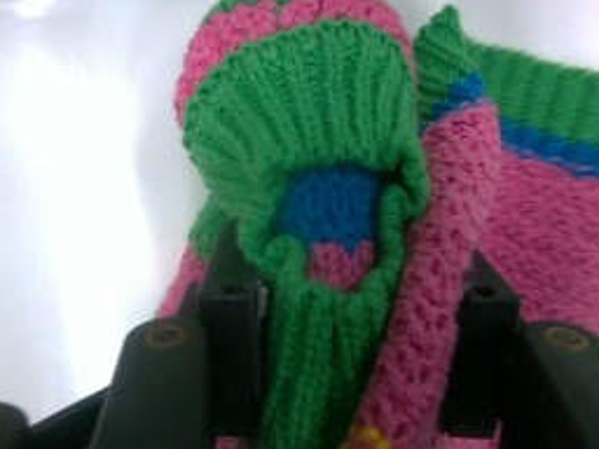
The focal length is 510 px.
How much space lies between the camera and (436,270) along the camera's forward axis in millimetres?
78

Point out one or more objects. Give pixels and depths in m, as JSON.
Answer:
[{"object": "knitted sock", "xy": [352, 188], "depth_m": 0.082}]

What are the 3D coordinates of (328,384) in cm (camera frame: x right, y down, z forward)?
(0.4, 2.4, 7.5)

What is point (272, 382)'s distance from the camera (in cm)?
7.7

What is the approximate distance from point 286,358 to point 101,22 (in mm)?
84

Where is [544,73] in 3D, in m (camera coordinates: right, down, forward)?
(0.049, -0.030, 0.104)

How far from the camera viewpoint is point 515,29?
121 mm

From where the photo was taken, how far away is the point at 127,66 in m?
0.111

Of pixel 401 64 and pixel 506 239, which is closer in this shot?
pixel 401 64

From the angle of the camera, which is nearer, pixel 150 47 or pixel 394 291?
pixel 394 291

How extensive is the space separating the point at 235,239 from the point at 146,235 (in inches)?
1.40

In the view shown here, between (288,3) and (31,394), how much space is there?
0.100 metres

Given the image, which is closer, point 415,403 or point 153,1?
point 415,403

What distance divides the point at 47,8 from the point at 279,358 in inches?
3.55

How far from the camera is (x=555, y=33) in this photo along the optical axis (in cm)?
12.5

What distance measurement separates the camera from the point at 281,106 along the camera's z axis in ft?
0.264

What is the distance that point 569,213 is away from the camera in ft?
0.336

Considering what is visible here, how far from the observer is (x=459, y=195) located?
3.33 inches
